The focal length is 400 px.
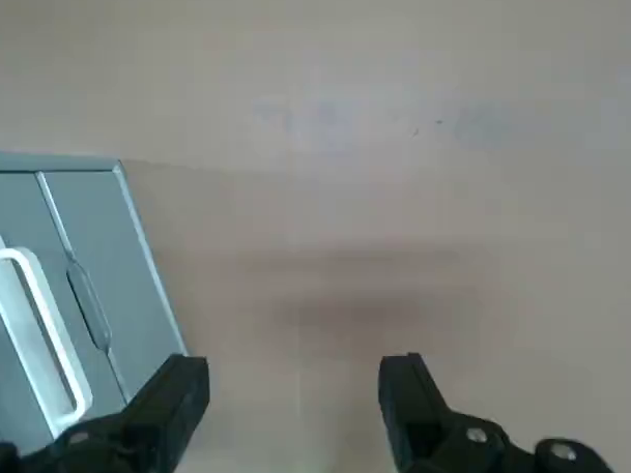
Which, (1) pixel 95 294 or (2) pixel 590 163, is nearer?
(1) pixel 95 294

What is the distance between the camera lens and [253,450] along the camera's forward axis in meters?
0.656

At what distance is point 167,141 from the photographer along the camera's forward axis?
581mm

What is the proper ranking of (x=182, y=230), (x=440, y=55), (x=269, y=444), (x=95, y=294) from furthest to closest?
(x=269, y=444) → (x=182, y=230) → (x=440, y=55) → (x=95, y=294)

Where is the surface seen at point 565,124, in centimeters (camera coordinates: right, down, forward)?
(34.9, -15.6, 54.9)

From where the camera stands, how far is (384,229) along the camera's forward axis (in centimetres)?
58.6

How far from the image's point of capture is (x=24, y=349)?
35.3 cm

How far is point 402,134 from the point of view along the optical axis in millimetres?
563

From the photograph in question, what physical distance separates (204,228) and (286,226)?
122 millimetres

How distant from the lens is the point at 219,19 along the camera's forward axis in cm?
55.1

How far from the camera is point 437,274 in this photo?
1.945ft

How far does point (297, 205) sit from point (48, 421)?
376mm

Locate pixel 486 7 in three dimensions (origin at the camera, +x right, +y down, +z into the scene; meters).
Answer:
(0.230, -0.309, 0.531)

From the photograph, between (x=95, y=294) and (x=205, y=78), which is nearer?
(x=95, y=294)

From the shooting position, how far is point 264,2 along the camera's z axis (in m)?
0.545

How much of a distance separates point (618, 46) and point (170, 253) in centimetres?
69.1

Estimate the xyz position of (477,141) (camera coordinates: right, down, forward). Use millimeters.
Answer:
(228, -134, 559)

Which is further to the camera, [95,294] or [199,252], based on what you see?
[199,252]

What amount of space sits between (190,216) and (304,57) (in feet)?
0.921

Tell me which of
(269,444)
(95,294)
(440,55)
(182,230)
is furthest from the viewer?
(269,444)

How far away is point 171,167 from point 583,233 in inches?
23.96

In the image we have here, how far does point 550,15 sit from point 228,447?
80.3cm

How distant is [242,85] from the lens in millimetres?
563
